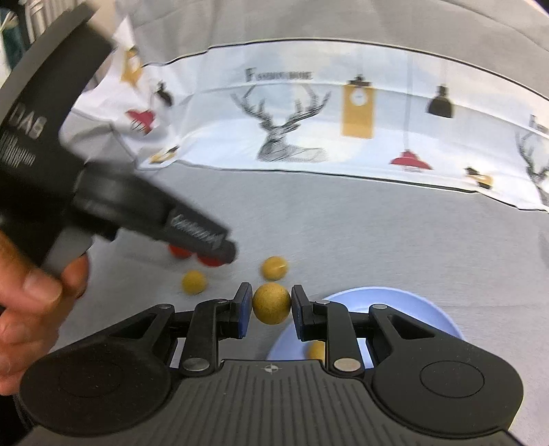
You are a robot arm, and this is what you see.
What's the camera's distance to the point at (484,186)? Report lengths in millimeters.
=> The depth is 328 mm.
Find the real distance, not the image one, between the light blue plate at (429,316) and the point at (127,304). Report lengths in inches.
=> Estimated: 13.2 in.
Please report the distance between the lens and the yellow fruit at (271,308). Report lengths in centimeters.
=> 13.0 cm from the camera.
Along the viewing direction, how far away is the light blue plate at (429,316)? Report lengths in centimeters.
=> About 21.1 cm from the camera.
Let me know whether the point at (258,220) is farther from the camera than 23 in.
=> no
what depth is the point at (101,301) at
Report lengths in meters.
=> The camera is 0.272 m from the point at (101,301).
